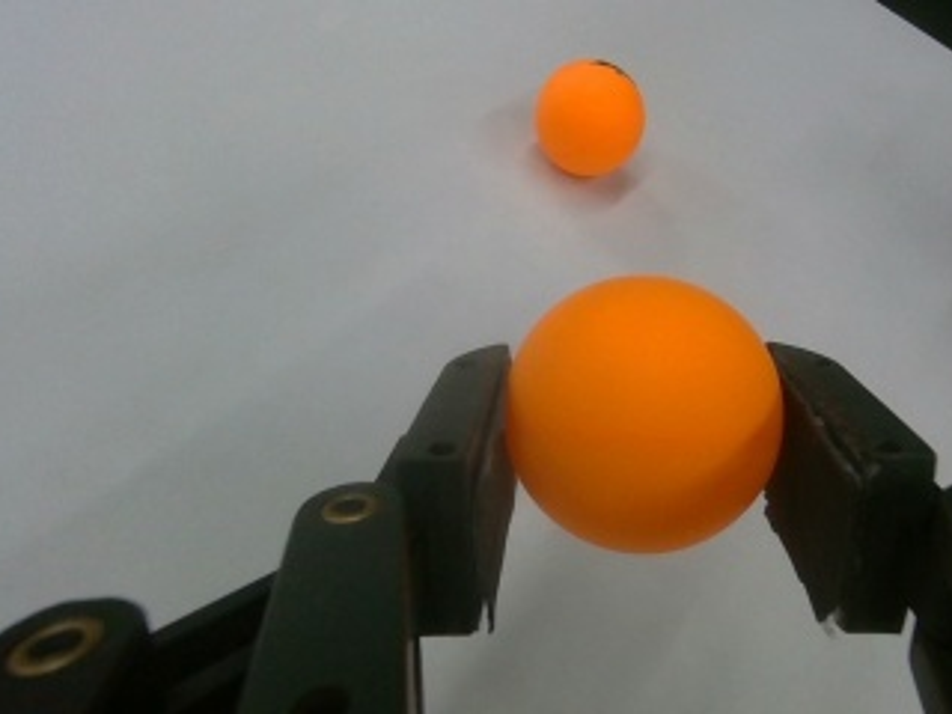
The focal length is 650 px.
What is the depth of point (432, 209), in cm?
21.9
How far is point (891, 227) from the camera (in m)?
0.288
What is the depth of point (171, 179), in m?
0.196
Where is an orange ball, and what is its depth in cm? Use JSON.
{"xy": [647, 403], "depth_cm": 7.0}
